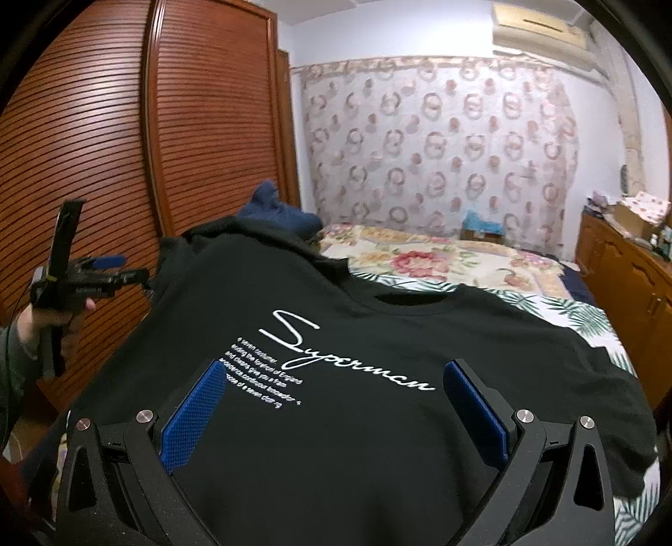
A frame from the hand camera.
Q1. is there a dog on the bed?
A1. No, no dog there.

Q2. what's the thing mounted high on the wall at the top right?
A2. An air conditioner

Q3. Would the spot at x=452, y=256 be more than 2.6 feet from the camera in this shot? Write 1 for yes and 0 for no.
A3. 1

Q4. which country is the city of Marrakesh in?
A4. Morocco

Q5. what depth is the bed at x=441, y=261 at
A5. Approx. 3.6 feet.

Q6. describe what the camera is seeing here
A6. A black long-sleeved top with white lettering is held up in front of the gripper in a bedroom, with a bed, a patterned curtain and wooden furniture behind it and a hand holding another gripper on the left.

